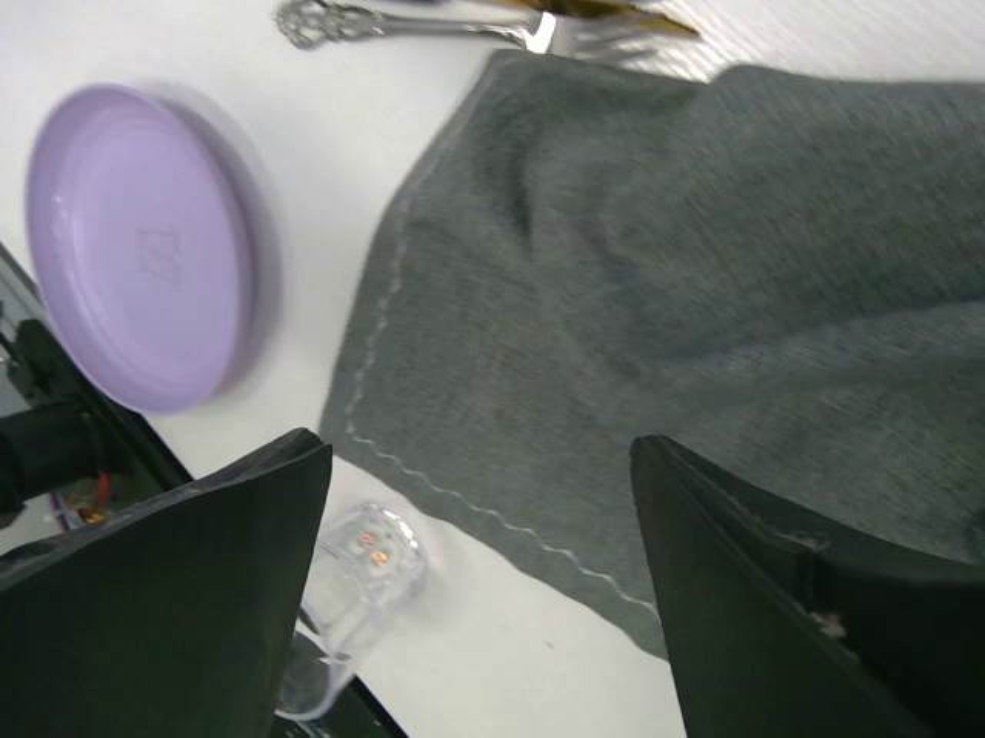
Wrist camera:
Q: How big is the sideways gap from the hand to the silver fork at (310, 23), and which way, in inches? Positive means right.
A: -3.4
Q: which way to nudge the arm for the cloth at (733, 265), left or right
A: right
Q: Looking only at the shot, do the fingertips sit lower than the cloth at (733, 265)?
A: yes
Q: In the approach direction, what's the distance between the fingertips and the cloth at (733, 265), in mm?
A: 88
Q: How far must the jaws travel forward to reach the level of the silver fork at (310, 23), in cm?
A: 23.8
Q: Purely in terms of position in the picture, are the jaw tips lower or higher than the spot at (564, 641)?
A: higher
